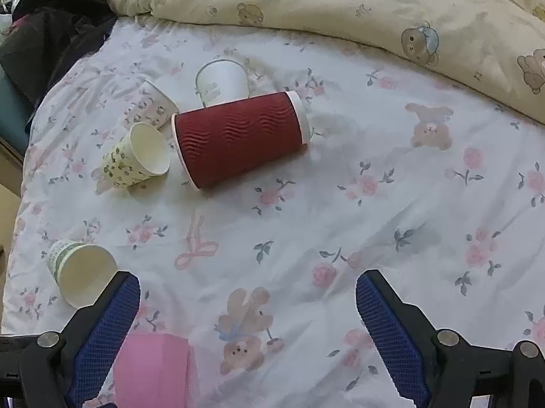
From the viewpoint of someone facing the lens, which side is the pale patterned cup at (139, 158) on when compared to the red cup at (222, 142), left or right?
right
Splitting the picture with one vertical line so the pale patterned cup at (139, 158) and the red cup at (222, 142) land on different sides, which side gets the red cup at (222, 142): left or right?
right
